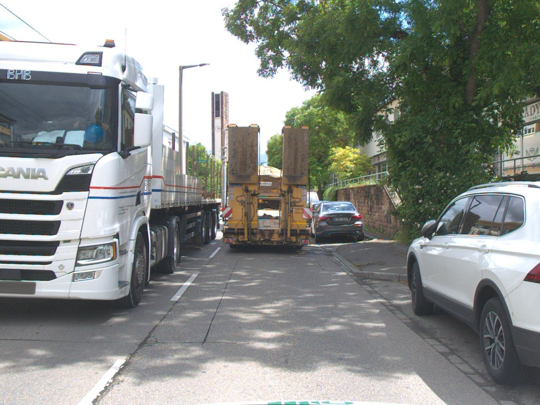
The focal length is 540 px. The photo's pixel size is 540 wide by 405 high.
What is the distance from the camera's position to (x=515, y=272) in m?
4.31

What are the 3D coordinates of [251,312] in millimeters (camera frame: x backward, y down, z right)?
(-7468, 1437, -255)

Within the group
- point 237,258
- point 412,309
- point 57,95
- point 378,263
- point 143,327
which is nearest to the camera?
point 143,327

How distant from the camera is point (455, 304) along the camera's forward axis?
228 inches

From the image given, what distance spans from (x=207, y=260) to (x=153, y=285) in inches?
194

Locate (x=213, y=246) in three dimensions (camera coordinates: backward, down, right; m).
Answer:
(-18.11, 1.38, -1.86)

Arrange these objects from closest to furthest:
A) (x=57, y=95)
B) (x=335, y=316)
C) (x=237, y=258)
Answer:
(x=335, y=316) → (x=57, y=95) → (x=237, y=258)

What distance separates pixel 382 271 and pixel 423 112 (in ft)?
19.6

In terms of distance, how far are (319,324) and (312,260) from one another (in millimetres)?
7406

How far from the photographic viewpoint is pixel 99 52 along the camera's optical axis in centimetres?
753

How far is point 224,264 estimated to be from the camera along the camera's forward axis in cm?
1323

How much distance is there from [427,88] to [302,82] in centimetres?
388

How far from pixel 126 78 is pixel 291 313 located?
3.72 metres

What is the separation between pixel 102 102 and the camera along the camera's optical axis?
8.79 metres

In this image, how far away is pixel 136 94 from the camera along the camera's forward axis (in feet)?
23.9

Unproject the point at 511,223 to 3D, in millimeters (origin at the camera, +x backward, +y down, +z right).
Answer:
(-4816, 177, 2159)

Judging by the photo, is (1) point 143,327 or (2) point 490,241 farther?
(1) point 143,327

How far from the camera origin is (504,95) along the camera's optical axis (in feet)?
36.4

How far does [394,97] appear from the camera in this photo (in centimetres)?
1351

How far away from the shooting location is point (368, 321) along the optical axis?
691 centimetres

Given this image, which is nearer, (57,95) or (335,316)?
(335,316)

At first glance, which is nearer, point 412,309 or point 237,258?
point 412,309

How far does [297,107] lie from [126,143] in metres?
36.9
